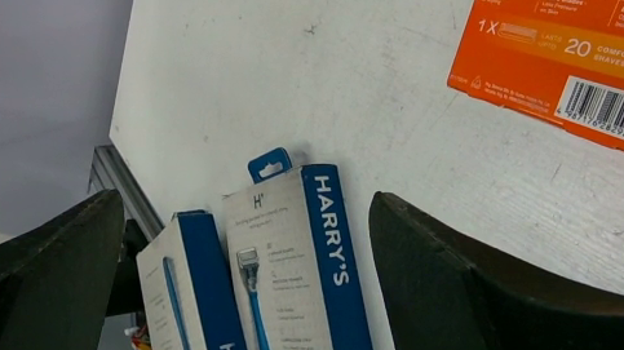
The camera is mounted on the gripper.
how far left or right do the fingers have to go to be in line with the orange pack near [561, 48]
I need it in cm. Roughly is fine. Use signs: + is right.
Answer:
+14
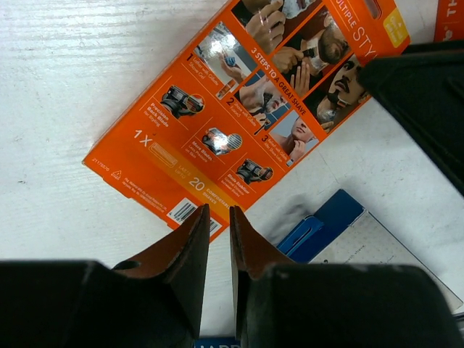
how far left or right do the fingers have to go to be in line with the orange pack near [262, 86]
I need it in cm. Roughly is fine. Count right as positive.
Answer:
+2
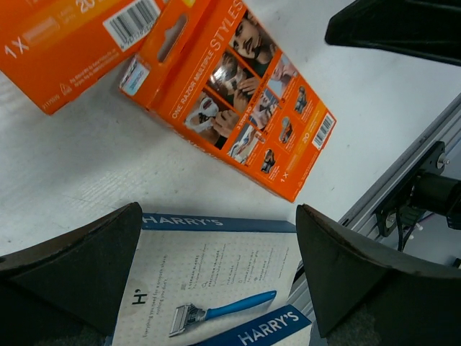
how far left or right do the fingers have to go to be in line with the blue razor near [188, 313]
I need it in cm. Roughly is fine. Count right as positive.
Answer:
-3
